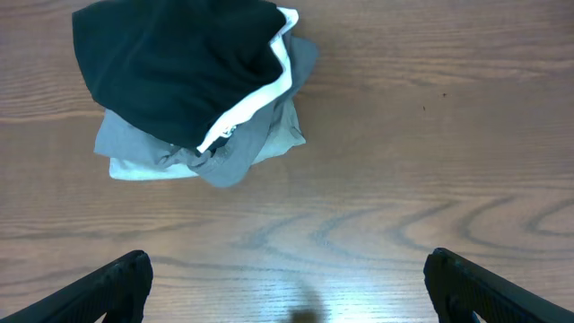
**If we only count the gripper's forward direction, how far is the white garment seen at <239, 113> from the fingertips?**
269mm from the fingertips.

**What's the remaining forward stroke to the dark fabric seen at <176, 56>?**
230mm along the approach axis.

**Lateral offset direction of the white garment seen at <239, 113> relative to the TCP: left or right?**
I'd say left.

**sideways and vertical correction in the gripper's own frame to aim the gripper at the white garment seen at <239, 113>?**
Move the gripper 59mm to the left and 30mm down.

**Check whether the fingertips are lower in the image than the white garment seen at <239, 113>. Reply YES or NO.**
YES.

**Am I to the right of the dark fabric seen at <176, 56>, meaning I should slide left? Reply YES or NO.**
YES

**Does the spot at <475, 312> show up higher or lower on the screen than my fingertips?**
In the picture, the spot at <475, 312> appears lower than the fingertips.

